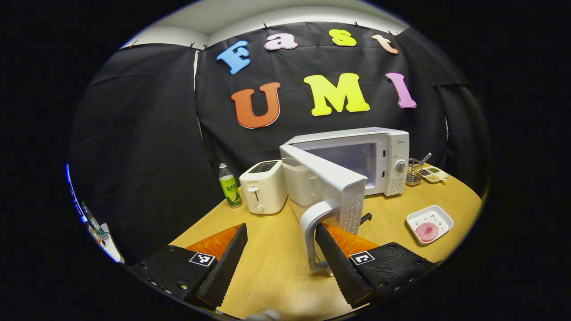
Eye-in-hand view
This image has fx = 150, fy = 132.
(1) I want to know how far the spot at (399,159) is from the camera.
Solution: 33.4 cm
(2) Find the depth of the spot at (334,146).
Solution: 38.8 cm
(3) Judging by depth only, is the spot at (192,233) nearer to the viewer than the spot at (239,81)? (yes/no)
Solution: yes
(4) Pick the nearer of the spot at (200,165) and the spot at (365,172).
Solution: the spot at (365,172)
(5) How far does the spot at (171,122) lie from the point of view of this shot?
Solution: 59.1 cm
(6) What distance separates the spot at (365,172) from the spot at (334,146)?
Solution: 23.0 cm
